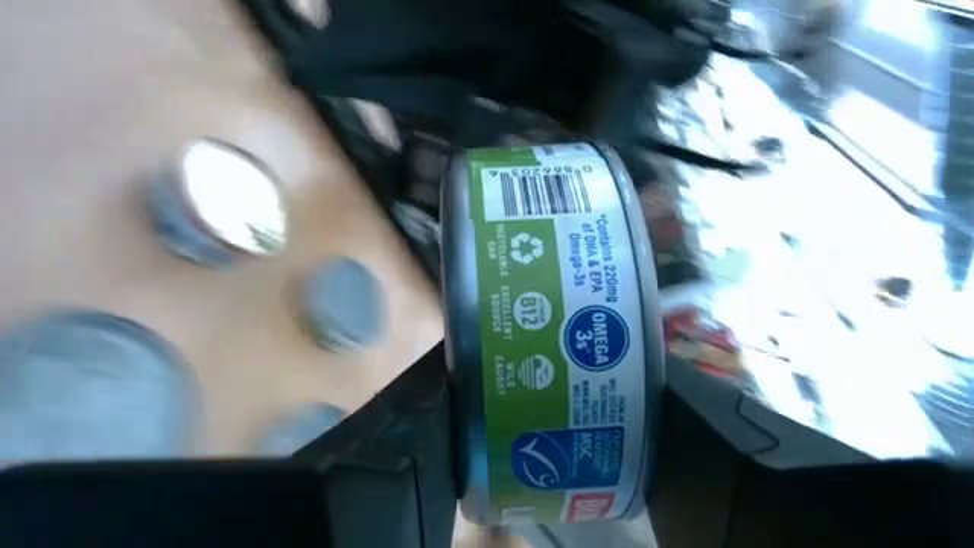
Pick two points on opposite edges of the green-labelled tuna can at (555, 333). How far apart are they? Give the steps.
Real span ≈ 3.4 cm
Edge pixels: (447, 340), (661, 327)
Apparent span = √((661 - 447)² + (340 - 327)²) = 214 px
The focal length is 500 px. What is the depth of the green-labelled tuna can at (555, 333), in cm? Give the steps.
Depth = focal length · real span / apparent span = 500 · 3.4 / 214 = 7.9 cm
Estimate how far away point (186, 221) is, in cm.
32.1
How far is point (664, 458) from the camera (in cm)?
7.8
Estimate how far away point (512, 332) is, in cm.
7.8
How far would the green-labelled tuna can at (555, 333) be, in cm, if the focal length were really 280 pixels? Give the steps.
Depth = focal length · real span / apparent span = 280 · 3.4 / 214 = 4.4 cm
